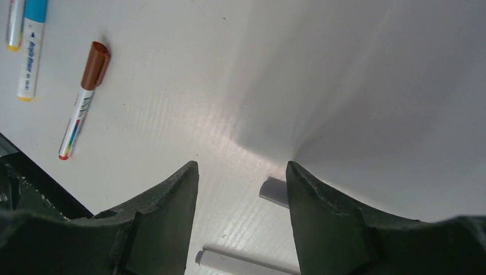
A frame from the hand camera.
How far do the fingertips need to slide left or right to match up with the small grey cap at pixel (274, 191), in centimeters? About 2.1 cm right.
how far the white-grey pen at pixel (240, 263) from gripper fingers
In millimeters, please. Approximately 95 mm.
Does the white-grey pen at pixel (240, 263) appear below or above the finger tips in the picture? The white-grey pen at pixel (240, 263) appears below the finger tips in the picture.
